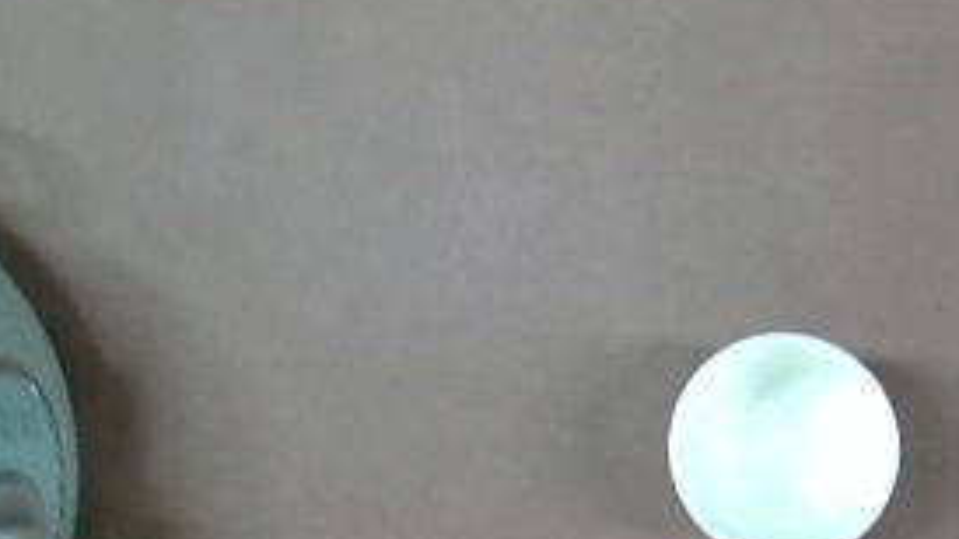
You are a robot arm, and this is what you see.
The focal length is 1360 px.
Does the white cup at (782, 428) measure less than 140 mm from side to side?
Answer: yes
